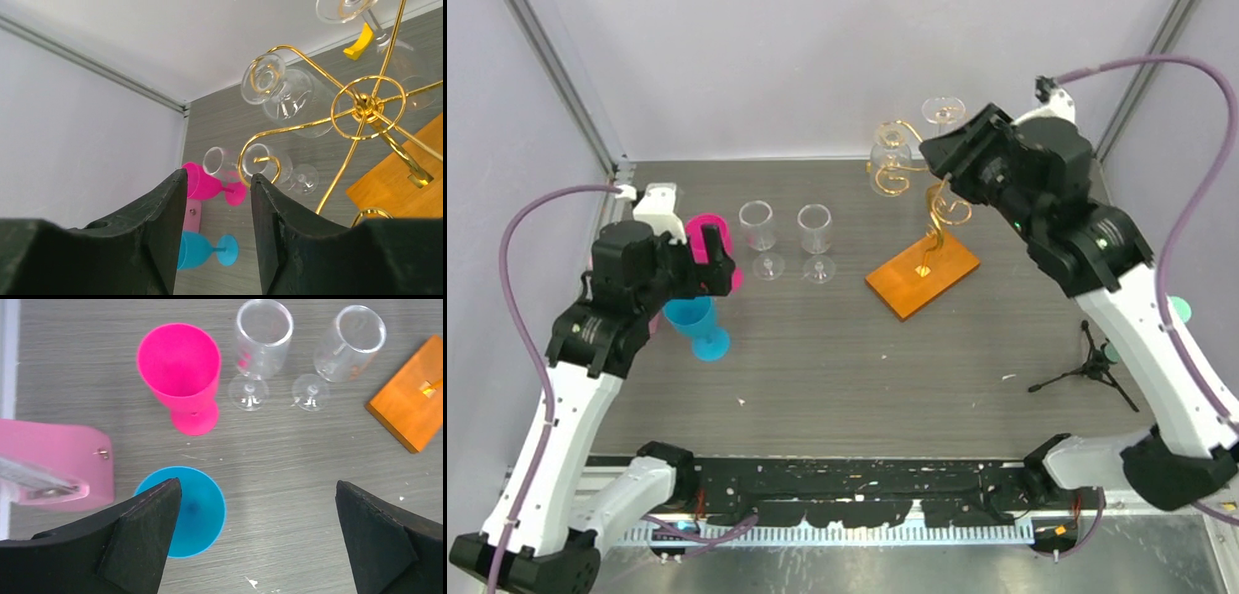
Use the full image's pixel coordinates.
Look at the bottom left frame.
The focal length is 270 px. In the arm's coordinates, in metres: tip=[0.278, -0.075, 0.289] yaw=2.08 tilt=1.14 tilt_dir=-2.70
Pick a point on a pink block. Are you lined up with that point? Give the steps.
Pink block: at (50, 464)
Spot straight below the gripper: (232, 509)
Gap right in the image ≈ -0.189 m
Gap up in the image ≈ 0.037 m
Image right, in the arm's axes = (cos(yaw), sin(yaw)) = (cos(2.08), sin(2.08)) = (-0.487, 0.873)
Image up, in the arm's axes = (-sin(yaw), cos(yaw)) = (-0.873, -0.487)
Move = gap right × image right + gap up × image up = -0.189 × (-0.487, 0.873) + 0.037 × (-0.873, -0.487) = (0.060, -0.183) m
Target = tip + move = (0.278, -0.075) + (0.060, -0.183) = (0.338, -0.258) m
Distance to move = √(0.060² + (-0.183)²) = 0.193 m
Lined up (within 0.02 m)? 0.193 ≥ 0.02, so no
